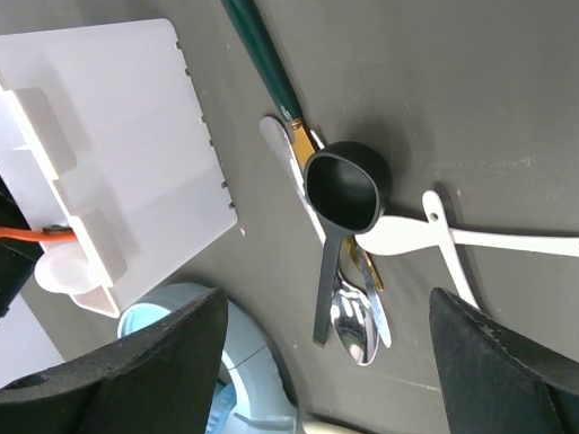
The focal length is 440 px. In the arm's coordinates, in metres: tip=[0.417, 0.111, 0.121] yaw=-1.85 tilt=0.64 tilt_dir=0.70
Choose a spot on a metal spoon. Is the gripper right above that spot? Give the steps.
Metal spoon: at (352, 319)
Spot straight below the gripper: (431, 193)
Error right in the picture ~ -0.042 m
Error up in the picture ~ -0.101 m
Picture right, in the arm's axes = (cos(yaw), sin(yaw)) = (cos(-1.85), sin(-1.85)) = (-0.276, -0.961)
Picture up, in the arm's axes = (-sin(yaw), cos(yaw)) = (0.961, -0.276)
Move = error right * picture right + error up * picture up = -0.042 * (-0.276, -0.961) + (-0.101) * (0.961, -0.276) = (-0.085, 0.068) m
Goal = tip + move = (0.417, 0.111) + (-0.085, 0.068) = (0.332, 0.179) m
Length of the move = sqrt((-0.085)**2 + 0.068**2) = 0.109 m
Lined up (within 0.02 m)? 0.109 >= 0.02, so no
